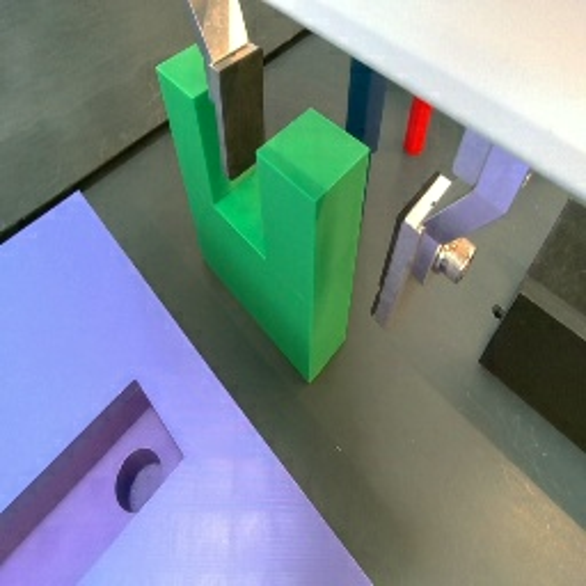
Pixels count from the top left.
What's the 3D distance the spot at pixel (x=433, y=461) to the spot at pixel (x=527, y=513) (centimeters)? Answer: 4.3
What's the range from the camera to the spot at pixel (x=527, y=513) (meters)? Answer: 0.164
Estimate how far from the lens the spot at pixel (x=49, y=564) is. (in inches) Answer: 5.1
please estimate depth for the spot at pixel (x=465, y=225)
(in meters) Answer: 0.098
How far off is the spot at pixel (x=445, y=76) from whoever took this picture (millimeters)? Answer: 67
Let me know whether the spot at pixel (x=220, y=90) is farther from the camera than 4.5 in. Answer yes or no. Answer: yes
